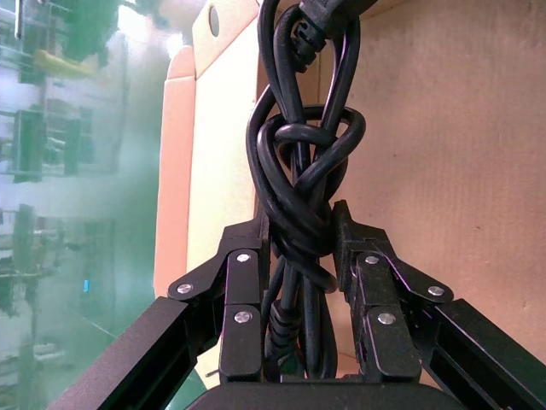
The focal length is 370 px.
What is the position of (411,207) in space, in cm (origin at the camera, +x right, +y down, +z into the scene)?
(8.6, 0.1, 22.7)

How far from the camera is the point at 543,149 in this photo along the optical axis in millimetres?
182

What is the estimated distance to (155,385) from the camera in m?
0.09

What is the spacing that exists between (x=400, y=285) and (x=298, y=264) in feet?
0.15

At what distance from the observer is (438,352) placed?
0.10 m

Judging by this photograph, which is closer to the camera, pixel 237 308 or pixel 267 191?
pixel 237 308

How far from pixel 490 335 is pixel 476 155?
0.453 ft

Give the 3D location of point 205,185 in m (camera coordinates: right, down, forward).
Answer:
(-0.068, -0.019, 0.378)

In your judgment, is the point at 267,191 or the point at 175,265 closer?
the point at 267,191

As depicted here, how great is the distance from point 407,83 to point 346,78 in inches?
4.35

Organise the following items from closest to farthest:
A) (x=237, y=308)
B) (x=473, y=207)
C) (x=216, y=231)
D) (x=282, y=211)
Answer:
(x=237, y=308)
(x=282, y=211)
(x=473, y=207)
(x=216, y=231)

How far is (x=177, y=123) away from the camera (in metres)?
0.42

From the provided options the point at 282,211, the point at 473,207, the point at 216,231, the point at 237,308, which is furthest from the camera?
the point at 216,231

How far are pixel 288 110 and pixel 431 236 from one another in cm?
12.7

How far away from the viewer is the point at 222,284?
117mm

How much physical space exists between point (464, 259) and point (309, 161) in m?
0.12

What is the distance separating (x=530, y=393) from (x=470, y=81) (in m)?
0.18

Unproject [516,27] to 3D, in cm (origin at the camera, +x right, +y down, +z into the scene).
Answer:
(12.8, -9.3, 19.1)

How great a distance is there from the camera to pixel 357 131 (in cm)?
14.1

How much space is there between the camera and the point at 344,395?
2.70 inches

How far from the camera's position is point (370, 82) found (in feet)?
0.82

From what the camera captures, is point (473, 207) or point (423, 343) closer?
point (423, 343)

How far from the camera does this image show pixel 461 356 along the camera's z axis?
95 mm
